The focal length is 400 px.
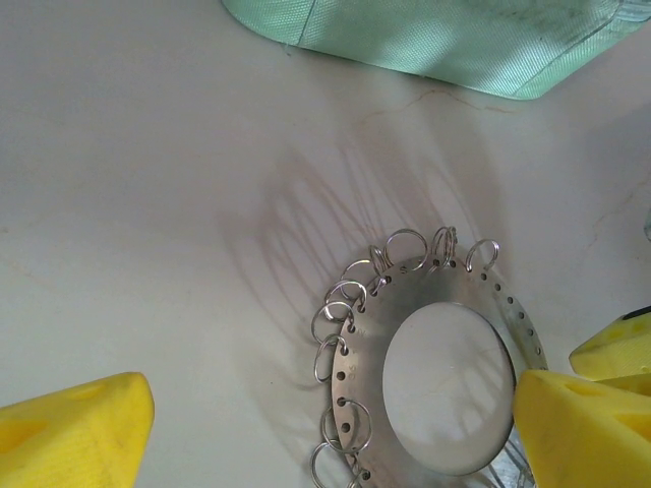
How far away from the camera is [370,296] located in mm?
207

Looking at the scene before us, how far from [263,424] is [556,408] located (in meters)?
0.129

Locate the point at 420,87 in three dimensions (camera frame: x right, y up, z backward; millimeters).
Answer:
(61, 101, -258)

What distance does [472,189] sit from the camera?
0.827 feet

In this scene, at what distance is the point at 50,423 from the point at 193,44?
19.4 cm

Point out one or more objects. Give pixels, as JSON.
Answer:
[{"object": "keyring", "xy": [371, 336]}]

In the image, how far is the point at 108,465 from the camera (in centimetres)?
7.8

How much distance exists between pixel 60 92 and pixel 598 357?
0.969 ft

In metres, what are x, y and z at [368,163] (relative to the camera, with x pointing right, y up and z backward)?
(0.024, 0.046, -0.228)

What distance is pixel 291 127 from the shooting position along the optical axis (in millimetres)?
216

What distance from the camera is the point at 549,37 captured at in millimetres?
224

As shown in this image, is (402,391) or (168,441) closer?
(168,441)

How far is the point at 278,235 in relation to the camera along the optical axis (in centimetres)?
19.8

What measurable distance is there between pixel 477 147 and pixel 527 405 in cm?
20.8

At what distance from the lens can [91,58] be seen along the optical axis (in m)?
0.186

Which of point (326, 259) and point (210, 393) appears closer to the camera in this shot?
point (210, 393)

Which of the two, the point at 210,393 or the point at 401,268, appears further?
the point at 401,268

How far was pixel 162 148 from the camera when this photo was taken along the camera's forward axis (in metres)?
0.188
